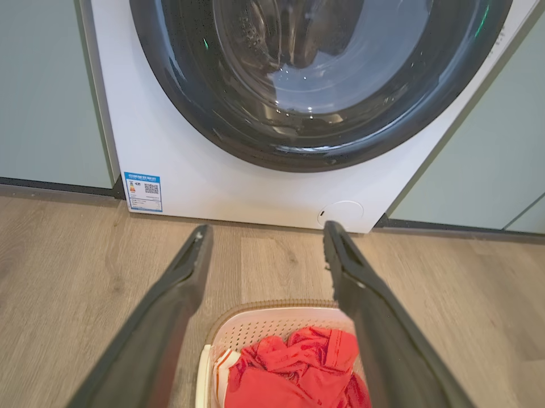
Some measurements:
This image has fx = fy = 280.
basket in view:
Yes
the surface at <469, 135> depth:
54.7 cm
